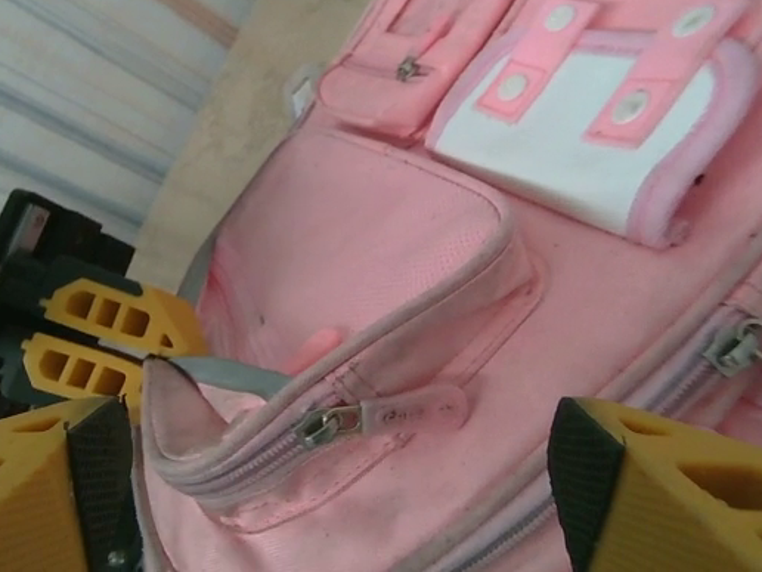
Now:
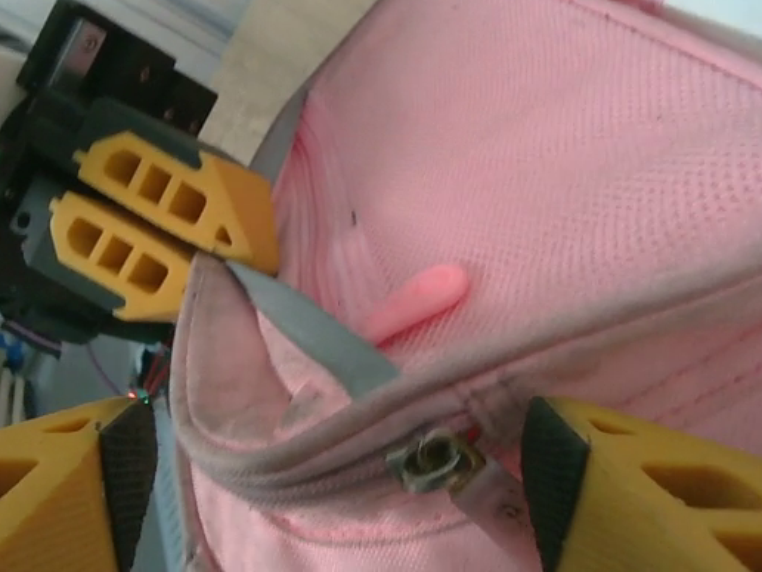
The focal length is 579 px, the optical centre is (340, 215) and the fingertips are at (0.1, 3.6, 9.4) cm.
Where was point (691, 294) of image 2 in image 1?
[453, 286]
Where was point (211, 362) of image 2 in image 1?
[172, 420]
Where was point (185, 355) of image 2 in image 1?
[151, 420]
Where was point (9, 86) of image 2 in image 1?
out of view
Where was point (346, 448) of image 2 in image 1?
[268, 431]
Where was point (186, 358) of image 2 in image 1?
[153, 421]
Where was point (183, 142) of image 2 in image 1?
[125, 280]
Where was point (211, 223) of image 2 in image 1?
[155, 334]
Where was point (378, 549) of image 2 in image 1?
[301, 518]
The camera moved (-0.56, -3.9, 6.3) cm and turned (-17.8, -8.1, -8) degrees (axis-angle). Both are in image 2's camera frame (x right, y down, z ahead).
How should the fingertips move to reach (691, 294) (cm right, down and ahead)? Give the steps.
Same point in image 1: (453, 286)
Lens distortion: small
Corrected for the turn = (453, 286) rotated by (17.8, 8.1, 8) degrees = (544, 126)
Shift in y = 126 - 294 = -168 px
Pixels from centre = 126 - 215 = -89 px
Depth = (focal length * move down - pixels from centre * move ahead) / shift = (579 * (-3.9) - (-89) * 6.3) / (-168) = (-2258.1 - (-560.7)) / (-168) = -1697.4 / (-168) = 10.1 cm
Right of the camera = (x - centre x) * depth / focal length = (691 - 340) * 10.1 / 579 = 6.1 cm
Down from the camera = (y - centre y) * depth / focal length = (294 - 215) * 10.1 / 579 = 1.4 cm
From the fingertips = (right, down, depth) - fingertips = (6.1, 1.4, 10.1) - (0.1, 3.6, 9.4) = (6.0, -2.2, 0.7) cm
Would closing now pinch that exact spot? no
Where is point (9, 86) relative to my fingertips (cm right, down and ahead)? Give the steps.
Same point in image 1: out of view, so can't triangulate
Depth by eye ~ 17.7 cm
Right of the camera = (x - centre x) * depth / focal length = (9 - 340) * 17.7 / 579 = -10.1 cm
Down from the camera = (y - centre y) * depth / focal length = (86 - 215) * 17.7 / 579 = -3.9 cm
From the fingertips = (right, down, depth) - fingertips = (-10.1, -3.9, 17.7) - (0.1, 3.6, 9.4) = (-10.2, -7.5, 8.3) cm
Would closing now pinch that exact spot? no
